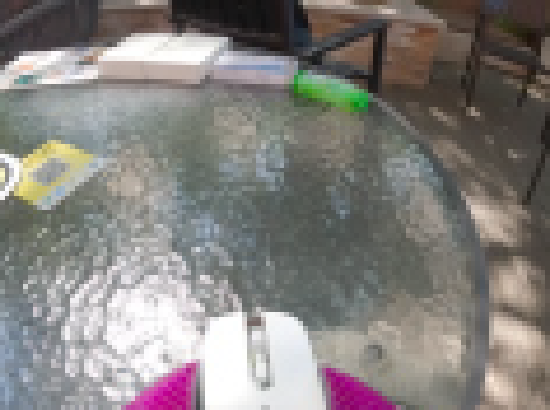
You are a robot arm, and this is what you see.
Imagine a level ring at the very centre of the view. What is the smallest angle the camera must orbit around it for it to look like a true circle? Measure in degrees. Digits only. 51
